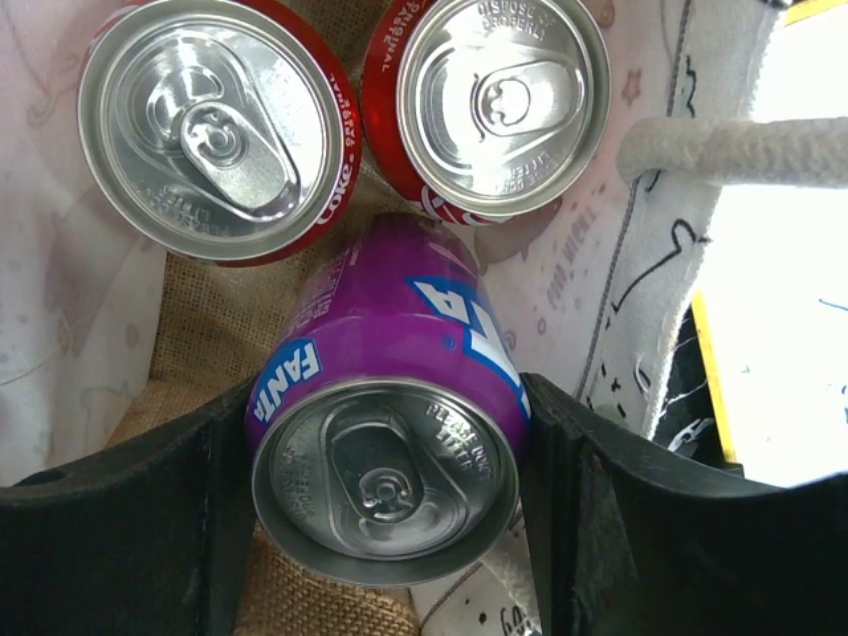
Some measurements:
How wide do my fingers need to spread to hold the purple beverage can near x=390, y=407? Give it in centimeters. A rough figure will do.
6 centimetres
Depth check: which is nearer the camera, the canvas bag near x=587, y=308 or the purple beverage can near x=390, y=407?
the purple beverage can
